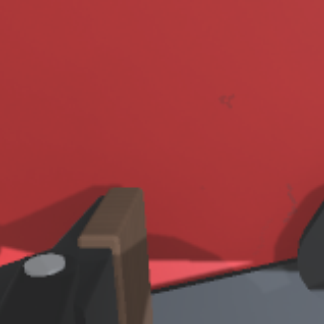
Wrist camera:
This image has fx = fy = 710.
From the camera, how far is the spot at pixel (253, 58)? In cm, please. Leave out the unit. -> 10.9
From the camera, how far is the spot at pixel (257, 25)? In cm, please. Leave out the unit. -> 10.7
Is the spot at pixel (320, 53) more distant from the camera than 16 centimeters? Yes or no? -> no
From this vantage point, how far off is the spot at pixel (198, 129)? In cm, please. Leave out the unit. -> 11.4
